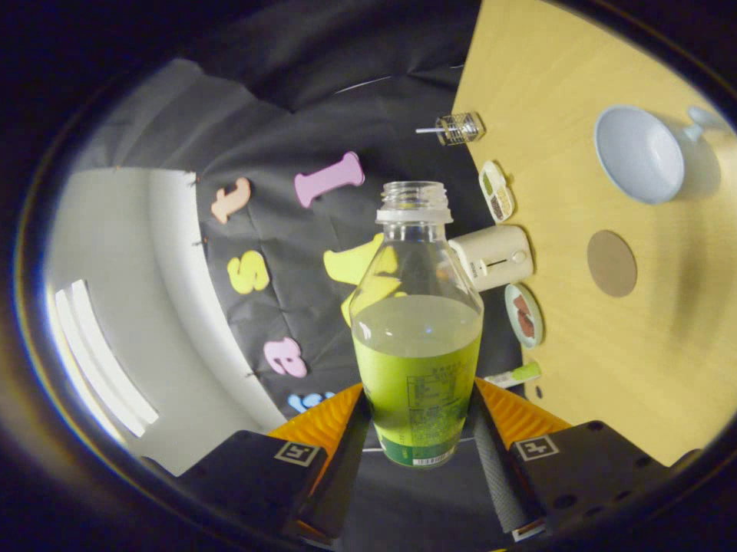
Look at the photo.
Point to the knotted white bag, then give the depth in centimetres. no knotted white bag visible
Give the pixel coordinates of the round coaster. (611, 262)
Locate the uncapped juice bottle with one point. (416, 336)
